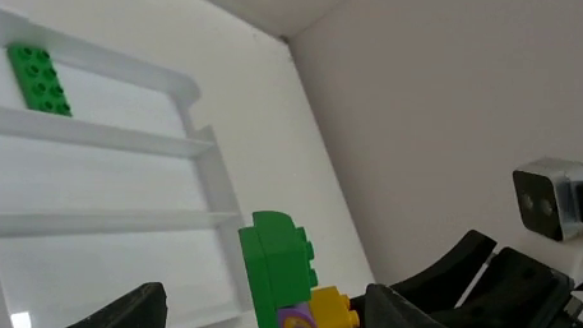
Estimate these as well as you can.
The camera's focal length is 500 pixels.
### If a plan requires the small green plastic brick at 31,63 to be right of the gripper in the camera view, is that requirement met?
A: yes B: no
B

### Seen from the camera, would moving leftward make the gripper's sideways miss of the small green plastic brick at 31,63 worse?
A: no B: yes
A

